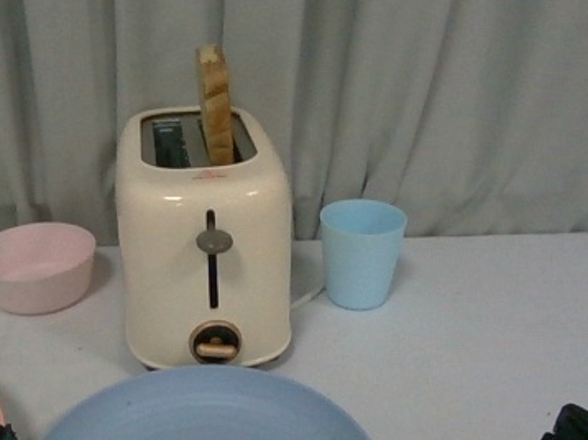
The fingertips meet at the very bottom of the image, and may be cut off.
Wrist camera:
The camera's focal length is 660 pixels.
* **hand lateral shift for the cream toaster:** left by 0.008 metres
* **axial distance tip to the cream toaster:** 0.338 metres
